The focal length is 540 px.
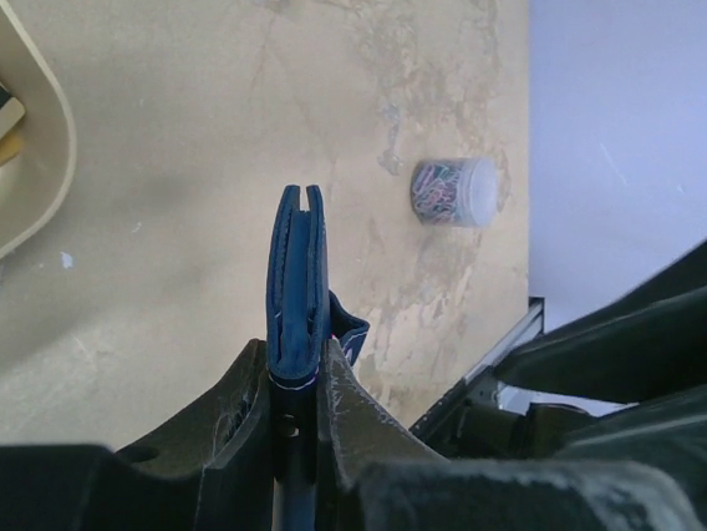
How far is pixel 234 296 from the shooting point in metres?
0.306

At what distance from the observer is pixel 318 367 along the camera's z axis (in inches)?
4.42

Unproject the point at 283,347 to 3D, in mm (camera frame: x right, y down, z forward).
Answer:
(-14, 17, 108)

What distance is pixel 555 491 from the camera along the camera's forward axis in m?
0.032

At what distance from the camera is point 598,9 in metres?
0.649

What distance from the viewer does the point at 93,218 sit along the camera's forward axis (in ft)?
0.758

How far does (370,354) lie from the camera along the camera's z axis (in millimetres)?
433

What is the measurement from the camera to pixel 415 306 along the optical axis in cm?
48.9

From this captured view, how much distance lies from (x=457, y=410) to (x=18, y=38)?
506 millimetres

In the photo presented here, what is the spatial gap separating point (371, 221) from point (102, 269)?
22.4cm

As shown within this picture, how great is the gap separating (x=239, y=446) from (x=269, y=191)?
260 millimetres

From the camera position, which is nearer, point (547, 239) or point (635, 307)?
point (635, 307)

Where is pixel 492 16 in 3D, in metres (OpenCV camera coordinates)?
(0.148, -0.266, 0.577)

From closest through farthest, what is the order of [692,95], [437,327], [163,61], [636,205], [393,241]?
[163,61] → [393,241] → [437,327] → [692,95] → [636,205]

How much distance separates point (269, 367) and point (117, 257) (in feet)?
0.546

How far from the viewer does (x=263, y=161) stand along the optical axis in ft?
1.034

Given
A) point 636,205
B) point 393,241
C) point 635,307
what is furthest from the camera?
point 636,205

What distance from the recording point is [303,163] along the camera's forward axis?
0.344 metres

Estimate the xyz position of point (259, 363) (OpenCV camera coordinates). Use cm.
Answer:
(-2.1, 2.2, 11.7)

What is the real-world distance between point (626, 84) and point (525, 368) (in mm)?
608

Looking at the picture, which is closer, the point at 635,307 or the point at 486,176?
the point at 635,307

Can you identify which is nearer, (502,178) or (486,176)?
(486,176)

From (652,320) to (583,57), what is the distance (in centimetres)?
60.2
